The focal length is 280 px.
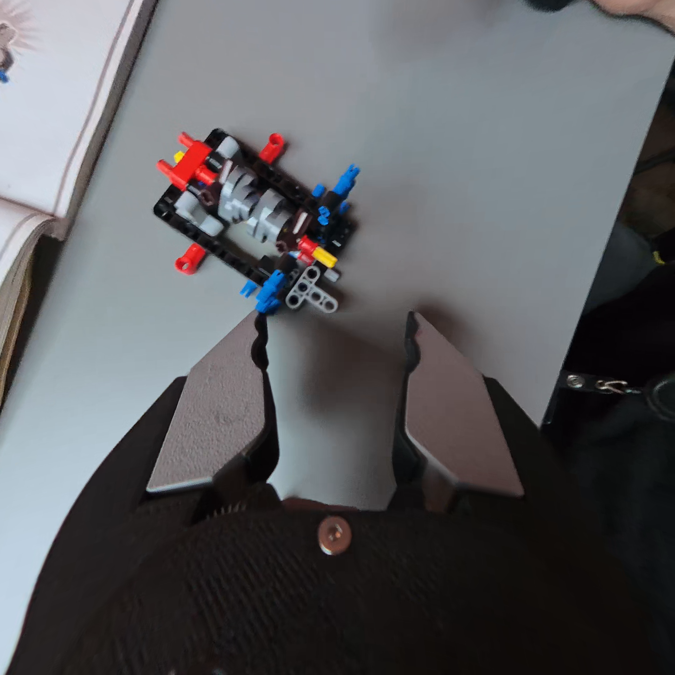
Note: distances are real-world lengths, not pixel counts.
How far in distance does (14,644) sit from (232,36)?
332 mm

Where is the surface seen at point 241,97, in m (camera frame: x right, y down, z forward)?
(-0.053, -0.134, 0.158)

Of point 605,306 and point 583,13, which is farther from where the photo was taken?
point 605,306

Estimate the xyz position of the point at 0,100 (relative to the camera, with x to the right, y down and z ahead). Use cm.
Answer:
(-17.1, -12.1, 14.4)

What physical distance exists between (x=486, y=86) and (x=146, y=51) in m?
0.194

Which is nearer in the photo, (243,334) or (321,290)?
(243,334)

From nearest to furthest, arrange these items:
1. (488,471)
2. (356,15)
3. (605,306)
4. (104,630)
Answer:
(104,630)
(488,471)
(356,15)
(605,306)

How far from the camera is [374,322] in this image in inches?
6.21

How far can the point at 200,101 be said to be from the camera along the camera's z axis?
15.6cm

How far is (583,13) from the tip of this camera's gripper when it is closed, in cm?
24.0

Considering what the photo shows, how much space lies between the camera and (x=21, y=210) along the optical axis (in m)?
0.136

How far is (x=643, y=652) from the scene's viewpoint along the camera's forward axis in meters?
0.041

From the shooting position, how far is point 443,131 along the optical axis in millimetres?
165

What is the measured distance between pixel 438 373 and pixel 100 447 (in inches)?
6.62

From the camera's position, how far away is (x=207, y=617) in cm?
4.1

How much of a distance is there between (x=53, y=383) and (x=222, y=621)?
165 mm

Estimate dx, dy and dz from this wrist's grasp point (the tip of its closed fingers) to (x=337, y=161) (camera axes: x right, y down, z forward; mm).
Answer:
(0, -84, 8)

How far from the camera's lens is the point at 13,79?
145mm

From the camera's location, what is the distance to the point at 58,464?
14.2cm

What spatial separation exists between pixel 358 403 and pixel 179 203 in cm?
13.2

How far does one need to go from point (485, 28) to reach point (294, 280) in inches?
7.59

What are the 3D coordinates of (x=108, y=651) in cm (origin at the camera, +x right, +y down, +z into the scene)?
(-3.1, 4.2, 3.8)

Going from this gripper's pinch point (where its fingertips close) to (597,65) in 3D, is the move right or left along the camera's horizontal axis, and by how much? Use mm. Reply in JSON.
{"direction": "right", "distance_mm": 159}

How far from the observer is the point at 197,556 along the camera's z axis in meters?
0.047

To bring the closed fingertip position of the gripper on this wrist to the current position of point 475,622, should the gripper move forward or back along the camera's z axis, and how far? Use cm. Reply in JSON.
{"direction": "back", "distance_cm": 11.2}

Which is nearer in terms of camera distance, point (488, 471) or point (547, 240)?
point (488, 471)

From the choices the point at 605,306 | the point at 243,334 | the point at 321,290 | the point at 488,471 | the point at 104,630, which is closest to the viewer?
the point at 104,630
